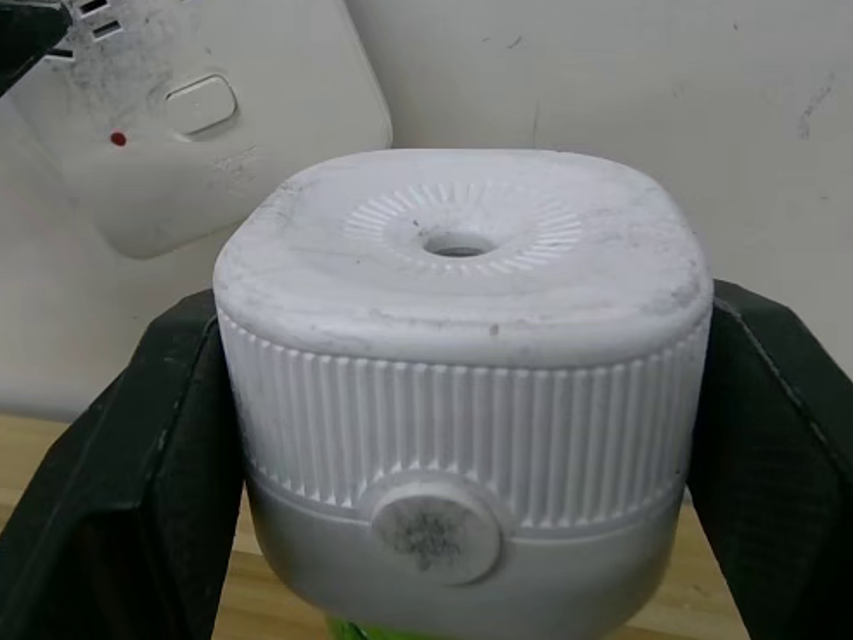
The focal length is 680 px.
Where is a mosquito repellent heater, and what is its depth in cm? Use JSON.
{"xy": [455, 329], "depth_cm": 6.1}
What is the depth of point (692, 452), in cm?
8.0
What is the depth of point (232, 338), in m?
0.071
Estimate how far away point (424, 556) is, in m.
0.067
